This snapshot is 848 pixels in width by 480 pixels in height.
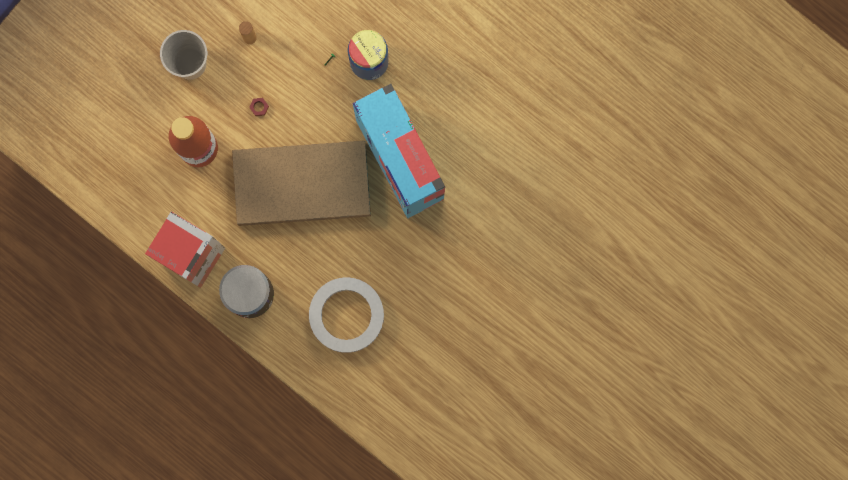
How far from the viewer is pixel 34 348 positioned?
4.109m

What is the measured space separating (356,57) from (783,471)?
2.943ft

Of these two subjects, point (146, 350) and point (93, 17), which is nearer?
point (93, 17)

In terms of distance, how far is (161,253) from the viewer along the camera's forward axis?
309.5 cm

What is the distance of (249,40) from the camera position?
10.818 ft

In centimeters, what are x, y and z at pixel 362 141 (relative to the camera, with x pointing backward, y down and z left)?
(-328.9, -14.9, 9.3)

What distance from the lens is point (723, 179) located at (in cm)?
331.6

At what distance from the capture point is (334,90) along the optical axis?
332.6 cm

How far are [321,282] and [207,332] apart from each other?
2.813ft

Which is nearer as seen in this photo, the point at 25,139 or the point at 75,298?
the point at 25,139

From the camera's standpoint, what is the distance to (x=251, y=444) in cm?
409.6

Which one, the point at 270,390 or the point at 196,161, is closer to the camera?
the point at 196,161

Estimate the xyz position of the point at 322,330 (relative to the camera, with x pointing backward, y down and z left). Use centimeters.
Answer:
(-327.1, 13.7, 15.3)

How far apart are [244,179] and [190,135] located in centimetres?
20.6

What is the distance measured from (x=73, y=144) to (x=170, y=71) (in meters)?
0.208

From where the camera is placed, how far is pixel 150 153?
10.882 feet

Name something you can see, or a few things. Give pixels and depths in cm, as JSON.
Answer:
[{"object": "bottle", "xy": [193, 141], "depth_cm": 314.2}]

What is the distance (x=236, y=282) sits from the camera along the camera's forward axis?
10.469 ft
